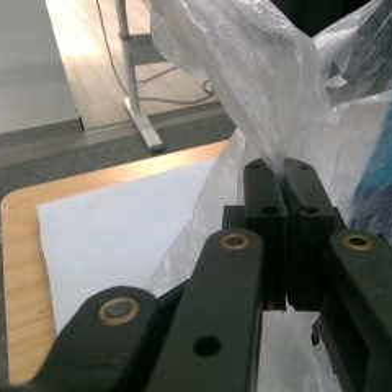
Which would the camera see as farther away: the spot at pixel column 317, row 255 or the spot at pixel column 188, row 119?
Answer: The spot at pixel column 188, row 119 is the more distant one.
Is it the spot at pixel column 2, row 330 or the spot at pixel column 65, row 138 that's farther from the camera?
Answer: The spot at pixel column 65, row 138 is farther.
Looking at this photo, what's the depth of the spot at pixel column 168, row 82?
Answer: 2214 millimeters from the camera.
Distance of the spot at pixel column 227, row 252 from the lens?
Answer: Depth: 73 millimeters.
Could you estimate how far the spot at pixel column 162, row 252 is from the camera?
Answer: Around 391 millimeters.
